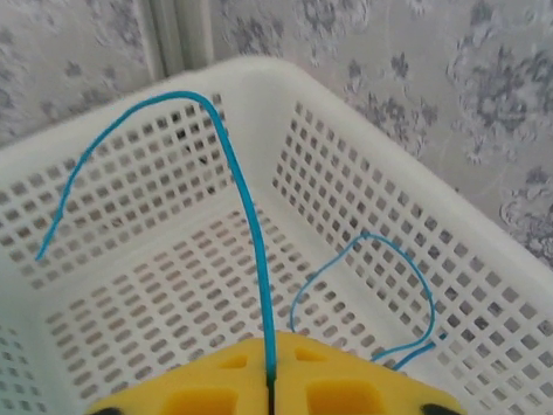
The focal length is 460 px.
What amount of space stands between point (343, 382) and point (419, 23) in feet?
0.66

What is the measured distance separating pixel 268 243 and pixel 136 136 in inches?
4.78

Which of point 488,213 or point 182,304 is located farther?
point 182,304

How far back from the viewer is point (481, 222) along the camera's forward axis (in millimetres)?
234

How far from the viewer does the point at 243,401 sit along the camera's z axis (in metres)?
0.07

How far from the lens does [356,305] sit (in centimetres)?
31.2

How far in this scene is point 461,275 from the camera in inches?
9.94

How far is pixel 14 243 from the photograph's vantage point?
271 millimetres

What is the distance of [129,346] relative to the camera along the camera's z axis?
0.955 feet

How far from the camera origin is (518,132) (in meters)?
0.22

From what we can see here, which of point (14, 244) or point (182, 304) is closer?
point (14, 244)

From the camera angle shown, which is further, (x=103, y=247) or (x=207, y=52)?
(x=207, y=52)

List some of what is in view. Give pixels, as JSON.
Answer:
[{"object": "blue cable", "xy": [243, 185]}]

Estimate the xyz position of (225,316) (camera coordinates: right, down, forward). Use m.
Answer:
(-0.034, 0.072, 0.306)

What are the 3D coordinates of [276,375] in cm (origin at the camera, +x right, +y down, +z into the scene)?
(0.0, 2.7, 7.5)

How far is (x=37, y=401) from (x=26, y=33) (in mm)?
225

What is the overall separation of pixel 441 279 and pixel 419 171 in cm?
6.5

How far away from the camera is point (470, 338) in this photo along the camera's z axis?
26.5cm
